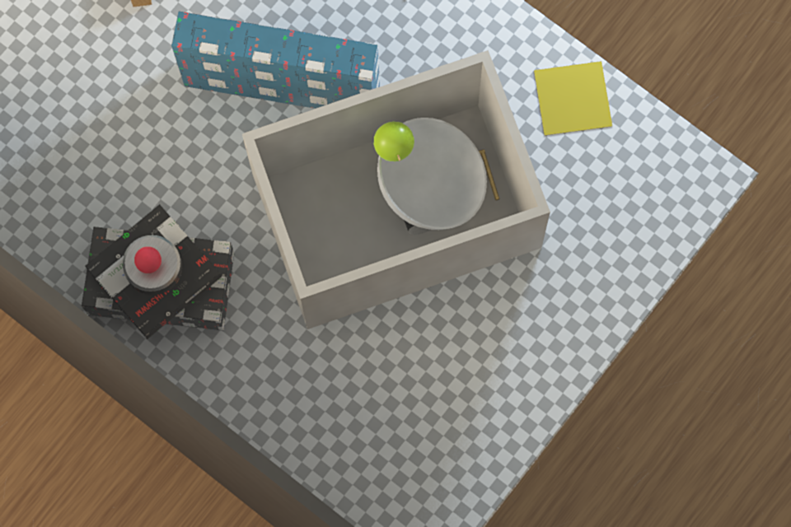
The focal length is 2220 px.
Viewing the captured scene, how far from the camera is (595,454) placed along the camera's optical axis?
395.7 centimetres

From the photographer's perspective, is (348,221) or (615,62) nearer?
(348,221)

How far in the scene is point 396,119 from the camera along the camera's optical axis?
3.371 m

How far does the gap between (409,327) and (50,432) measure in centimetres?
90.0

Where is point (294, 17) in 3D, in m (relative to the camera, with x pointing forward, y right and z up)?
(3.489, -0.159, 0.387)

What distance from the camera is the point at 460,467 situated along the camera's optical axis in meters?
3.325

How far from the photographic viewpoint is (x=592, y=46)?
413.2 centimetres

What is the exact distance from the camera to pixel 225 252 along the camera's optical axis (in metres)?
3.330

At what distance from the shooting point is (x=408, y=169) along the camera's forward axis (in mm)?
3364

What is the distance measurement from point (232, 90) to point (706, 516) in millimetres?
1183

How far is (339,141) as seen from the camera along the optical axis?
132.79 inches

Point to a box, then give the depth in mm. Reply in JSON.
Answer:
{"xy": [161, 305], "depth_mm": 3282}

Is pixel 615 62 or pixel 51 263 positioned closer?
pixel 51 263

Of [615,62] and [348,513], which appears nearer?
[348,513]

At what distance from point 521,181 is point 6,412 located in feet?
3.950

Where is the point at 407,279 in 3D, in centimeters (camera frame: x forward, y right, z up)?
(328.4, 1.8, -2.4)

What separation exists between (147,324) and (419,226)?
42.8cm

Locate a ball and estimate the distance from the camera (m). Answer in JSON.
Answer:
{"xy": [147, 259], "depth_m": 3.222}

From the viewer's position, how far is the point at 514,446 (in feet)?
10.931
